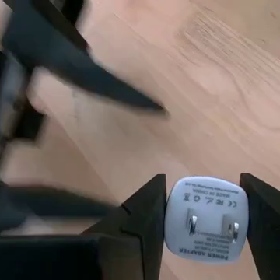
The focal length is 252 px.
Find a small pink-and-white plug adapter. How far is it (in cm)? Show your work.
Location: (205, 219)
Opposite edges: (201, 261), (213, 177)
Size in the image = √((213 − 201)² + (261 − 177)²) = 85 px
True size ≈ 3.0 cm
Distance from the camera = focal length × true size ÷ size in the image = 252 × 3.0 ÷ 85 = 8.9 cm
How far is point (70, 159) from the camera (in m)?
0.186
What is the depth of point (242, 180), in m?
0.100
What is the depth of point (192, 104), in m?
0.173
